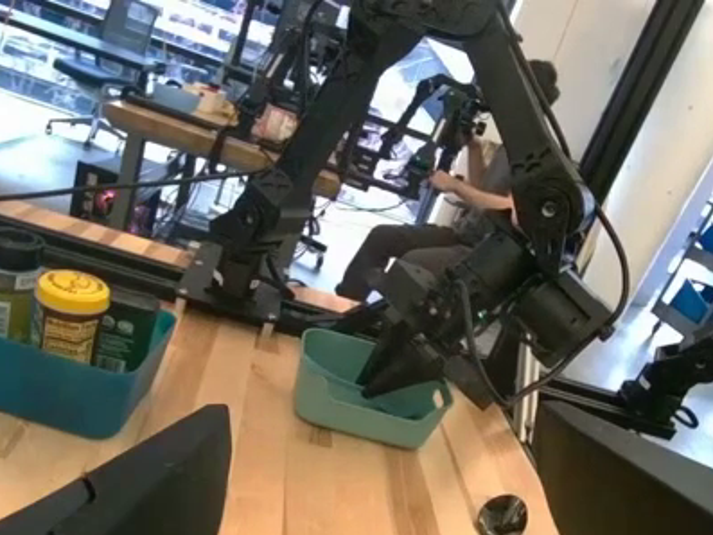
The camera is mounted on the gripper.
**Question:** up or down in the cam view to aim at the metal spoon
Use a full sentence.
**Answer:** The gripper, to aim squarely at the metal spoon, must move in the image down.

**Question:** Along the gripper's pointing direction, how far is the fingertip plane from the metal spoon? In cm, please. Use a full sentence.
**Answer:** The gripper's remaining advance to be level with the metal spoon is 31.8cm.

**Question:** Would a 60cm advance of the TCP along its approach vector fall short of the teal bin at (78, 397)?
**Answer:** Nope

**Question:** Which way must you shift to be aligned with the teal bin at (78, 397): left or right? Use a full sentence.
**Answer:** In this image, the teal bin at (78, 397) sits on the gripper's left.

**Question:** Relative to the TCP, is the metal spoon off to the right?
**Answer:** Yep

